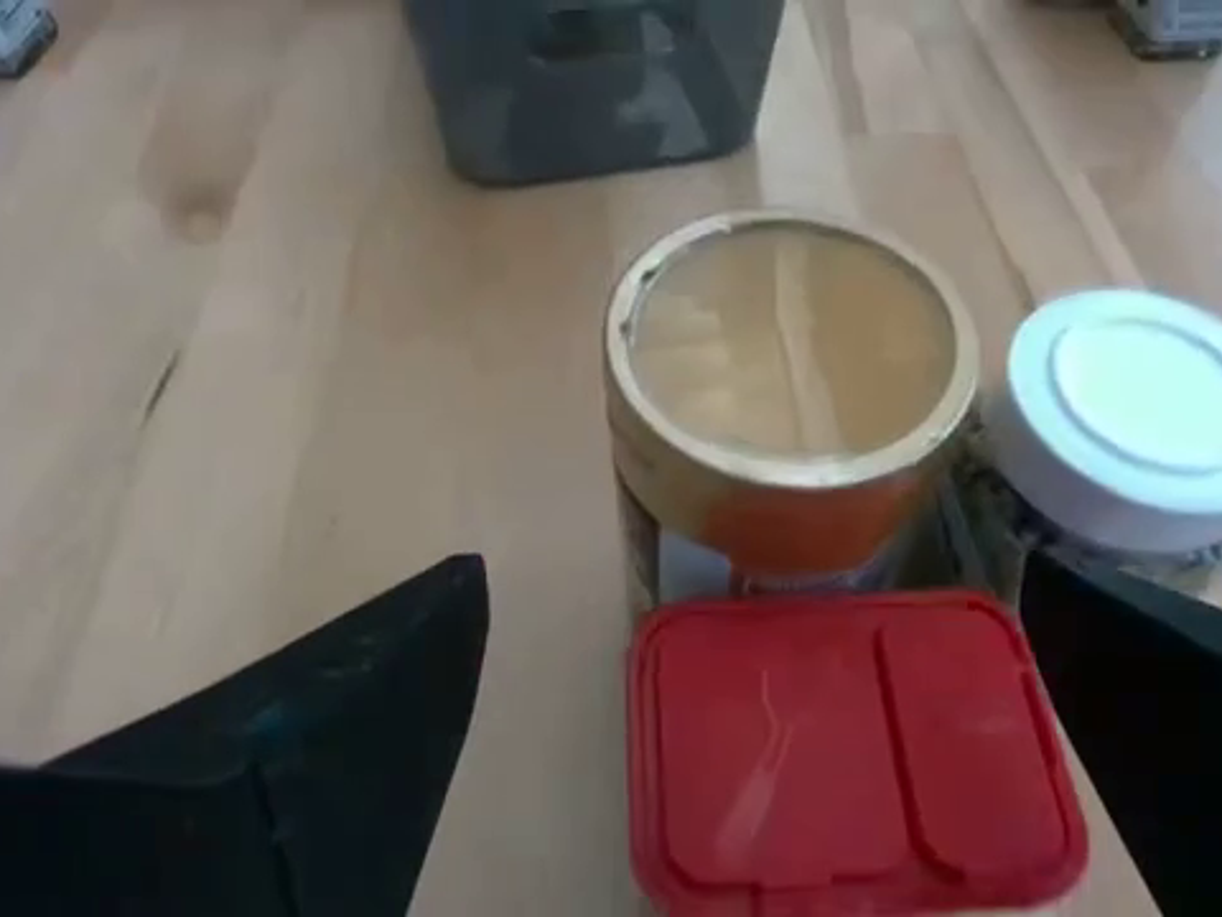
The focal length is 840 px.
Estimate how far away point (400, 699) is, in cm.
8.3
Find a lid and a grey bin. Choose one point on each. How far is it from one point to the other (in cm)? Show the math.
Lid: pixel (1154, 396), depth ≈ 12.8 cm
Grey bin: pixel (594, 87), depth ≈ 28.7 cm
Offset across the image ≈ 15.6 cm
Depth offset = 28.7 - 12.8 = 15.9 cm
Straight-line distance = sqrt(offset across the image^2 + depth offset^2) = sqrt(15.6^2 + 15.9^2) = 22.3 cm
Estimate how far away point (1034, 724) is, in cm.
12.4
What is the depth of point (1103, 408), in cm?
12.6
